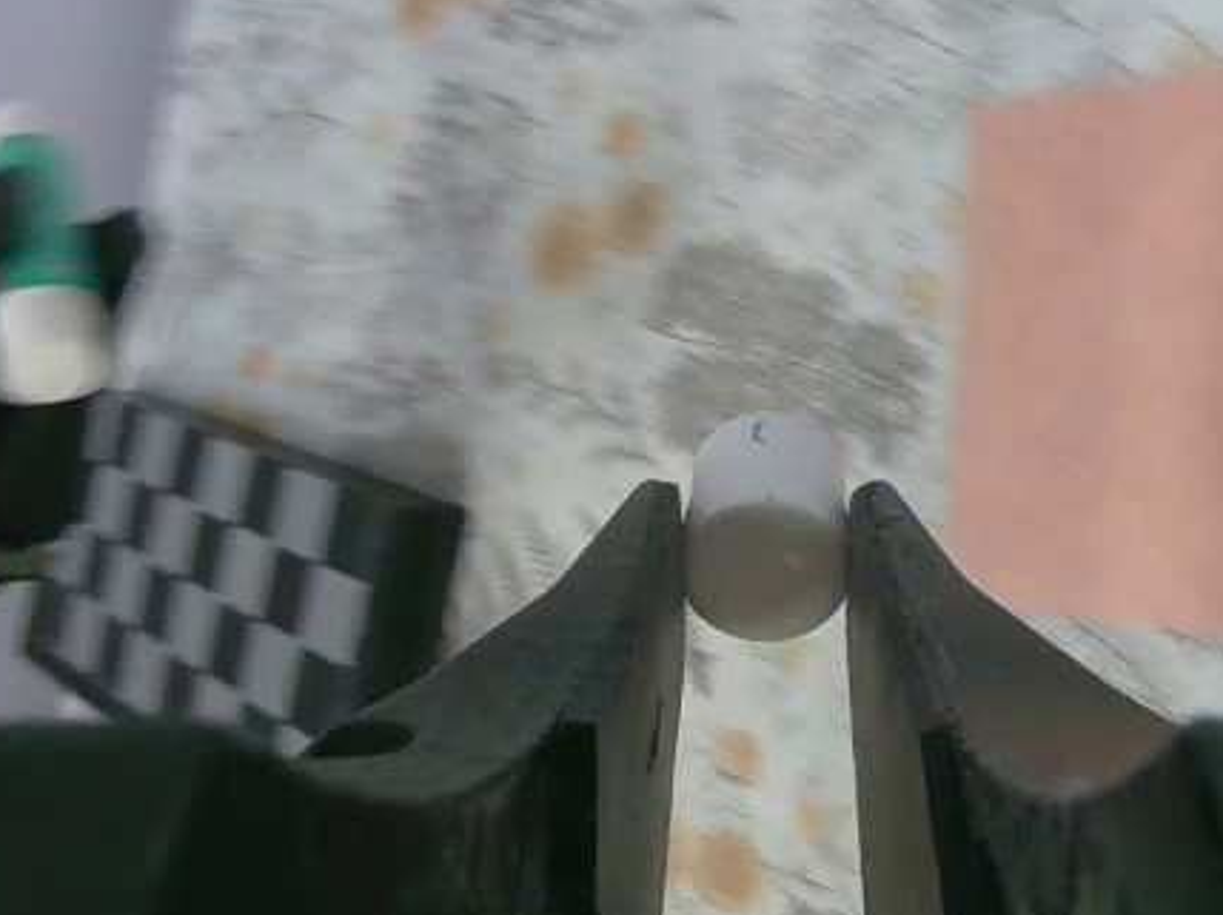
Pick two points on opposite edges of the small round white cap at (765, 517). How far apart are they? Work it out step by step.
Real span ≈ 2.7 cm
Edges: (765, 411), (765, 639)
Apparent span = 639 - 411 = 228 px
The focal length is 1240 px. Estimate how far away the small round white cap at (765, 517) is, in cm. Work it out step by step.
Depth = focal length · real span / apparent span = 1240 · 2.7 / 228 = 14.7 cm
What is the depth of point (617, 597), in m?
0.10
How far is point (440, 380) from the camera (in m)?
0.56
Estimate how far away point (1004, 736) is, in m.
0.07
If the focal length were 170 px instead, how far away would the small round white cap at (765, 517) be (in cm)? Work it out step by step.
Depth = focal length · real span / apparent span = 170 · 2.7 / 228 = 2.0 cm
